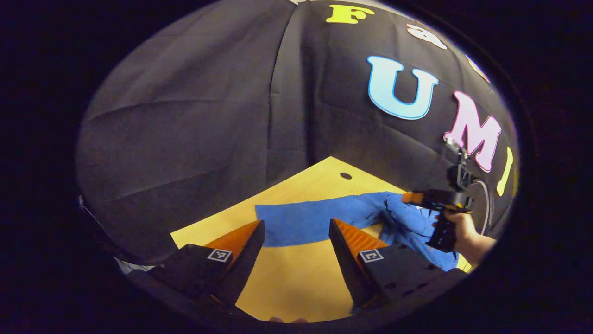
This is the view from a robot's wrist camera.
[INFO] farther of the point at (262, 257) and the point at (370, 177): the point at (370, 177)
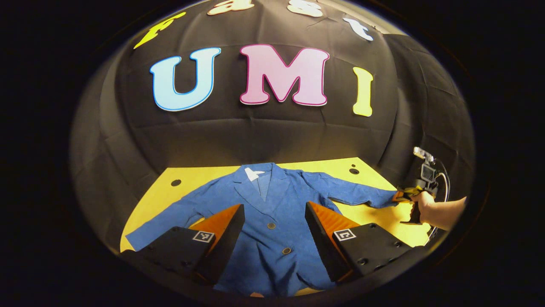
[INFO] farther of the point at (169, 178) and the point at (377, 190): the point at (169, 178)
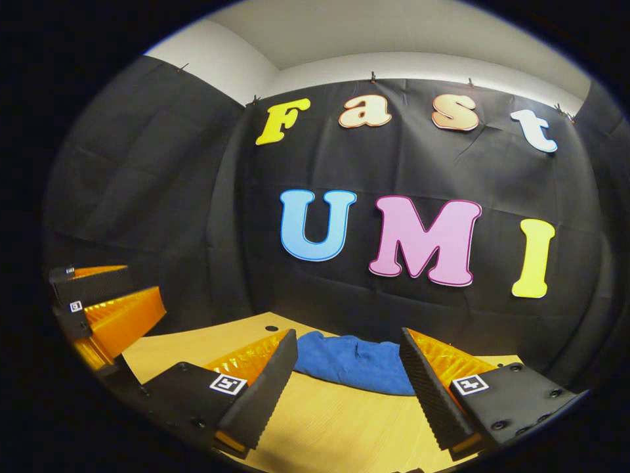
[INFO] farther of the point at (459, 319) and the point at (174, 219): the point at (174, 219)
